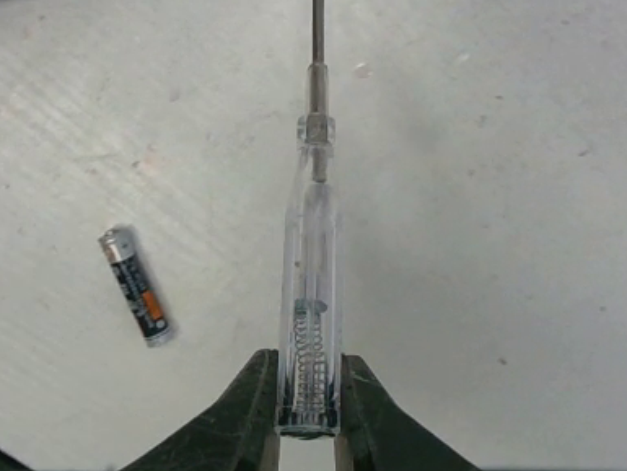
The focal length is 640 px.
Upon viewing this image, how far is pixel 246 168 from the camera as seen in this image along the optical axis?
0.724 ft

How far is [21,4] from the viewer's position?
0.208m

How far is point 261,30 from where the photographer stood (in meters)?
0.212

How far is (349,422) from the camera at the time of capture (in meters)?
0.098

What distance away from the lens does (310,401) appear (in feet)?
0.393

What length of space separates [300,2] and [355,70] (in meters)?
0.028

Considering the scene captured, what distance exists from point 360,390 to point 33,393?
171mm

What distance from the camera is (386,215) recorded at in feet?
0.739

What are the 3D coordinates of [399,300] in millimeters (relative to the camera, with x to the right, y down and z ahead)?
(31, 24, 232)

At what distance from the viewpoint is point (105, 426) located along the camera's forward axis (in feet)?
0.786

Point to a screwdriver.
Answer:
[311, 220]

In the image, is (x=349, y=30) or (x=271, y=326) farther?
(x=271, y=326)

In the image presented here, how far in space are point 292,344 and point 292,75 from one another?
0.114 metres

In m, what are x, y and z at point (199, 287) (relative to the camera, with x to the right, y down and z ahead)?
(-0.041, 0.019, 0.229)

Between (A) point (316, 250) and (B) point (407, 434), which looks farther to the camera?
(A) point (316, 250)

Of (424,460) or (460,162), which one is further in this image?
(460,162)

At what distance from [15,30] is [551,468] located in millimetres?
251

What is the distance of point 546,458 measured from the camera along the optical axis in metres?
0.247
